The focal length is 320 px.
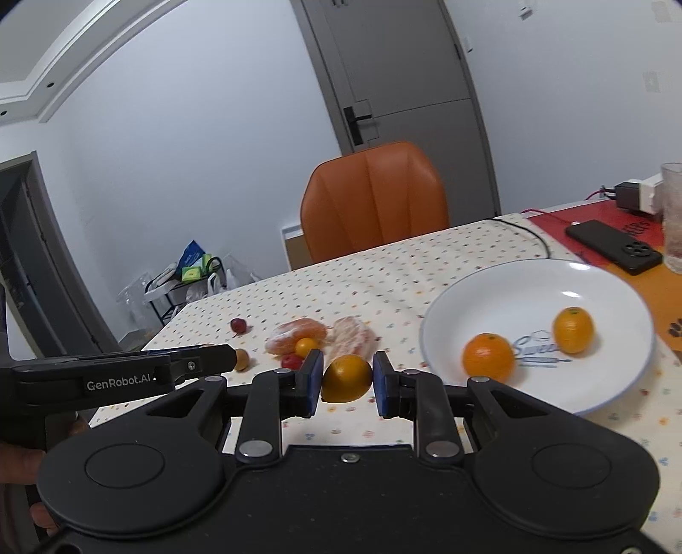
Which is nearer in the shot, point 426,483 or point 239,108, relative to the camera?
point 426,483

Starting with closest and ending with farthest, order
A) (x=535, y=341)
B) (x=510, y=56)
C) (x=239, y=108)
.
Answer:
(x=535, y=341) < (x=510, y=56) < (x=239, y=108)

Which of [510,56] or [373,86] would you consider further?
[373,86]

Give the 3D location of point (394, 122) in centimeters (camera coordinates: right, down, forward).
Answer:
(25.5, -93.0, 169.0)

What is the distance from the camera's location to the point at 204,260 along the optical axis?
1.974 metres

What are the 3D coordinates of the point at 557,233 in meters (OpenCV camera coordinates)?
(0.328, -0.075, 0.423)

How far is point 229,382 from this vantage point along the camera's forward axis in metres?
0.345

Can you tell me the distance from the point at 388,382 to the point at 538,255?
0.381 metres

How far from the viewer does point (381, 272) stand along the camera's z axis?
1.593 feet

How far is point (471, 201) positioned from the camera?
188.0 cm

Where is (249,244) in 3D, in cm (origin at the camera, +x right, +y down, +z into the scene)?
(-67.6, -24.5, 205.2)

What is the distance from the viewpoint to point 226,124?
1.718m

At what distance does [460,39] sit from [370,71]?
598 millimetres

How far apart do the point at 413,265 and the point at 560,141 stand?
98.2 cm

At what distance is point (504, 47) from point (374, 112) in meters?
0.860

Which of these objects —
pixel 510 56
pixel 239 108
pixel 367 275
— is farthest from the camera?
pixel 239 108

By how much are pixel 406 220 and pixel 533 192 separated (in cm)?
80.5

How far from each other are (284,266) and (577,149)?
1.816 m

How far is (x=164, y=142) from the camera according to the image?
1751mm

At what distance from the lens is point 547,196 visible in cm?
119.5

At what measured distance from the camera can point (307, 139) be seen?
1766mm

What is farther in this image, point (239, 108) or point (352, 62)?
point (239, 108)

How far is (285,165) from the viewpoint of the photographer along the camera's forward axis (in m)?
1.836
